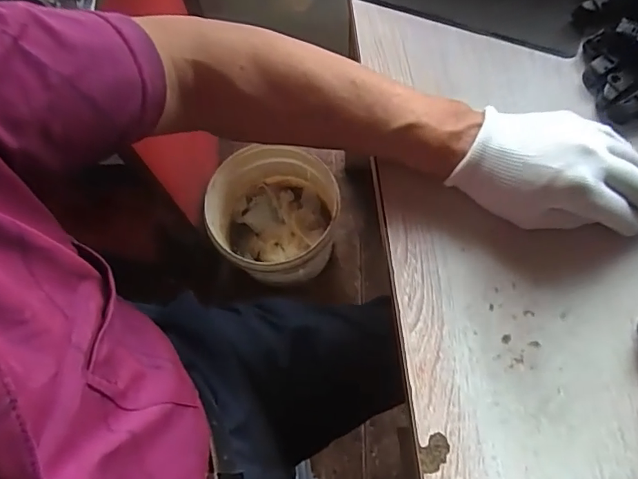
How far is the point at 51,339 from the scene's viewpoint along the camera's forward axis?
259 mm

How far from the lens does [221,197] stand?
1.07m

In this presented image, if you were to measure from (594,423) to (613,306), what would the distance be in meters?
0.09

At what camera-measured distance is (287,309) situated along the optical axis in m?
0.59

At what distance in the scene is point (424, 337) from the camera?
38.0cm

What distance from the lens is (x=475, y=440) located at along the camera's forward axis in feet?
1.17

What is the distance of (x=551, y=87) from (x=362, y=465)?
0.84 m

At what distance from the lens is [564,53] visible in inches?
17.98

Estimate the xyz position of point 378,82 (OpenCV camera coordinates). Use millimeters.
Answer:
(45, -118, 383)

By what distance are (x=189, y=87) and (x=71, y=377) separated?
0.20 metres

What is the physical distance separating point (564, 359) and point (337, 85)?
0.852ft

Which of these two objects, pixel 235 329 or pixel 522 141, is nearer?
pixel 522 141

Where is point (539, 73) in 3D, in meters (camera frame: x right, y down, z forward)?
(0.201, -0.151, 0.461)

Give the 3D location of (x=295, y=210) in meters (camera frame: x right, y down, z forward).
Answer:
(-0.055, -0.067, 1.156)

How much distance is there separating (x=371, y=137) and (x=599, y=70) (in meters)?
0.22

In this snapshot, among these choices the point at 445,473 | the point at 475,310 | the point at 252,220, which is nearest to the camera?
the point at 445,473

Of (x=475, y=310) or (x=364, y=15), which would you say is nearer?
(x=475, y=310)

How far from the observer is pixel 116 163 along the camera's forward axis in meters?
0.69

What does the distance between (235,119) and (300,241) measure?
759mm

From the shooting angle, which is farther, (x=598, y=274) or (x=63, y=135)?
(x=598, y=274)

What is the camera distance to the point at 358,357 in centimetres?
61.6

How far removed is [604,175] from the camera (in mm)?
358

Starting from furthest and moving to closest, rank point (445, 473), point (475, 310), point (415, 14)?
point (415, 14) → point (475, 310) → point (445, 473)
